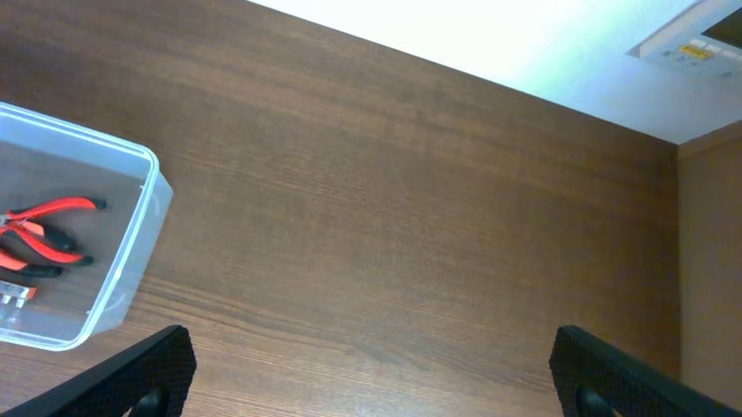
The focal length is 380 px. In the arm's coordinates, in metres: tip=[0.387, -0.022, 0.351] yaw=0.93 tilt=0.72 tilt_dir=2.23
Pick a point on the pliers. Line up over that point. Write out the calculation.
Pliers: at (35, 233)
Where the gripper would land: (296, 314)
Offset right in the image ≈ -0.270 m
Offset up in the image ≈ 0.077 m
Image right, in the arm's axes = (cos(yaw), sin(yaw)) = (cos(0.93), sin(0.93)) = (0.598, 0.802)
Image up, in the arm's axes = (-sin(yaw), cos(yaw)) = (-0.802, 0.598)
Move = offset right × image right + offset up × image up = -0.270 × (0.598, 0.802) + 0.077 × (-0.802, 0.598) = (-0.223, -0.170) m
Target = tip + move = (0.387, -0.022) + (-0.223, -0.170) = (0.164, -0.192) m
Length of the move = √((-0.223)² + (-0.170)²) = 0.280 m
Lined up before moving (within 0.02 m)? 0.280 ≥ 0.02, so no
